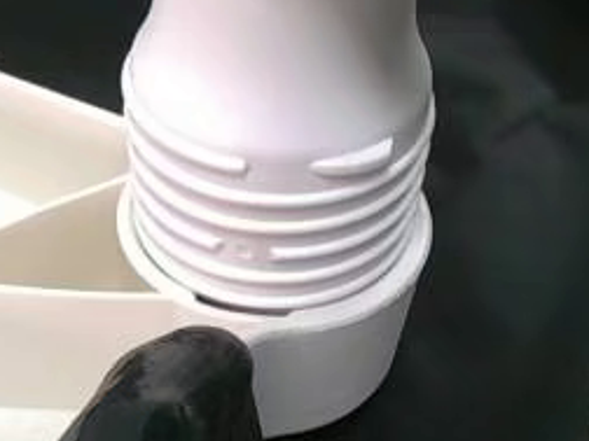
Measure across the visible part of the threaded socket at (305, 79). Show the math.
Physical span ≈ 4.3 cm
Endpoints: (122, 74), (430, 84)
Span in the image = sqrt((430 - 122)^2 + (84 - 74)^2) = 308 px
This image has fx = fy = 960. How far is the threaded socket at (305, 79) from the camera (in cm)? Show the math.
Distance from the camera = focal length * physical span / span in the image = 960 * 4.3 / 308 = 13.4 cm
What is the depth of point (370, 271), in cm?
14.7
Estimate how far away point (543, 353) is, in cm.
20.8
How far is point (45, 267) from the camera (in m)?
0.163
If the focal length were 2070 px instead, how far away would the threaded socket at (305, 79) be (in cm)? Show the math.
Distance from the camera = focal length * physical span / span in the image = 2070 * 4.3 / 308 = 28.9 cm
